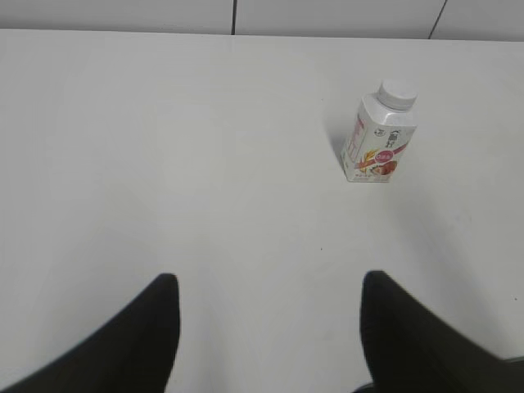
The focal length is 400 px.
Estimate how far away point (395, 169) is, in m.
0.465
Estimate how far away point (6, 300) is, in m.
0.354
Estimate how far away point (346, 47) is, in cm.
70.0
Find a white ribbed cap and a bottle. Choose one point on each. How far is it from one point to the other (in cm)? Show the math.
White ribbed cap: at (397, 94), depth ≈ 40.5 cm
Bottle: at (385, 124), depth ≈ 41.3 cm
Difference across the image ≈ 3.1 cm
Depth difference = 41.3 - 40.5 = 0.8 cm
Distance = sqrt(difference across the image^2 + depth difference^2) = sqrt(3.1^2 + 0.8^2) = 3.2 cm
